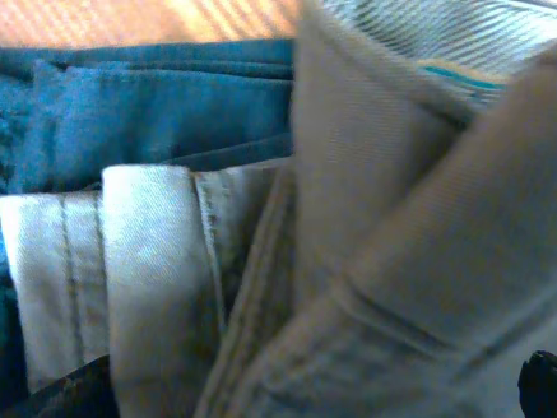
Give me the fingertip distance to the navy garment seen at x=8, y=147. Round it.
5 inches

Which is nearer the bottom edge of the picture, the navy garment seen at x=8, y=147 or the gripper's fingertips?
the gripper's fingertips

